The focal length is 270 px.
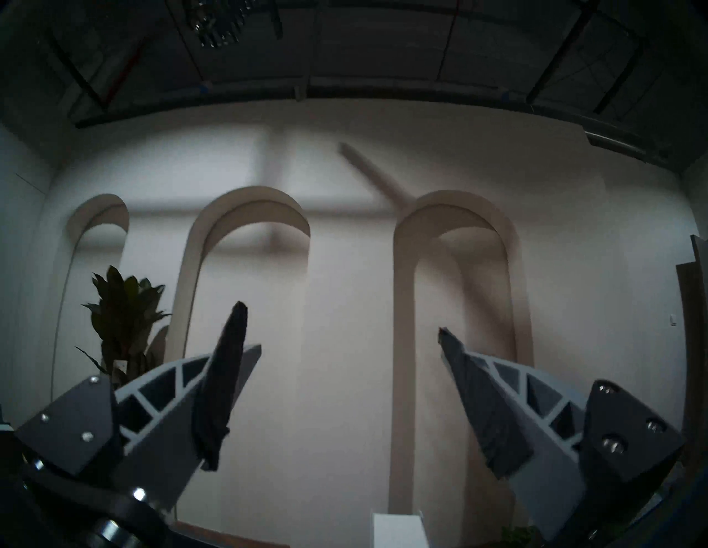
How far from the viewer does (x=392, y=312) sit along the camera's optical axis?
146.1 cm

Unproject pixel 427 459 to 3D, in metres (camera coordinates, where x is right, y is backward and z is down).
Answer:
(0.434, -1.407, 1.045)

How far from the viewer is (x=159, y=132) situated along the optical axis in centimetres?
190.1

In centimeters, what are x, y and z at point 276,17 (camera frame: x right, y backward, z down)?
(-39.5, -119.3, -137.7)

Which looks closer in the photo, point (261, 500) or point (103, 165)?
point (261, 500)

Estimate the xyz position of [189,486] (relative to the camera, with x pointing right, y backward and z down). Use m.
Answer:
(-0.993, -1.385, 1.306)

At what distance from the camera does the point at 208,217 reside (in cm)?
176.1

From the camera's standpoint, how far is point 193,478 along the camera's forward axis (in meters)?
1.40

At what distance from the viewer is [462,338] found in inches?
62.85

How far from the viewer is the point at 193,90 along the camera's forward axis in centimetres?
195.6

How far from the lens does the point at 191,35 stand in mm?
2731

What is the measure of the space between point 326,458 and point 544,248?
1.72 metres

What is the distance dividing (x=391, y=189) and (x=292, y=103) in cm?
105.7

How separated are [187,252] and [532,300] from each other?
2.10 metres

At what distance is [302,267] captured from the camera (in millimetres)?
1747

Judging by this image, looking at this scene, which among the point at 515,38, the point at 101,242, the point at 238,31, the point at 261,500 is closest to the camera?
the point at 238,31

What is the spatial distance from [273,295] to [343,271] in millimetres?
505

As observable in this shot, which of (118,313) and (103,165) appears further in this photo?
(103,165)

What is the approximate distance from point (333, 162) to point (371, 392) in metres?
1.42

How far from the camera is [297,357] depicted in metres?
1.58

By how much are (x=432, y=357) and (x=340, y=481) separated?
2.735 ft

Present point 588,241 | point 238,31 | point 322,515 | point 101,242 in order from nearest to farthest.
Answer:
point 238,31 → point 322,515 → point 588,241 → point 101,242

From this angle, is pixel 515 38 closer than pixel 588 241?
No
